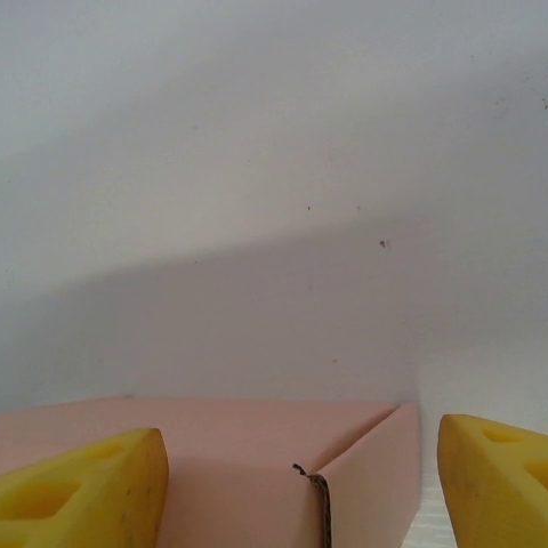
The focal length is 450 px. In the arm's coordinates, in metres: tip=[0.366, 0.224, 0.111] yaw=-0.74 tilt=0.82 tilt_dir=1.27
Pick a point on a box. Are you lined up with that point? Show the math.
Box: pixel (242, 458)
Going straight down, the gripper lands at: (355, 428)
Offset right in the image: about -0.014 m
Offset up in the image: about -0.004 m
Image right, in the arm's axes = (cos(yaw), sin(yaw)) = (cos(-0.74), sin(-0.74)) = (0.738, -0.674)
Image up, in the arm's axes = (-sin(yaw), cos(yaw)) = (0.674, 0.738)
Move = offset right * image right + offset up * image up = -0.014 * (0.738, -0.674) + (-0.004) * (0.674, 0.738) = (-0.013, 0.006) m
Target = tip + move = (0.366, 0.224) + (-0.013, 0.006) = (0.353, 0.230) m
Length of the move = sqrt((-0.013)^2 + 0.006^2) = 0.014 m
Lined up (within 0.02 m)? 0.014 < 0.02, so yes
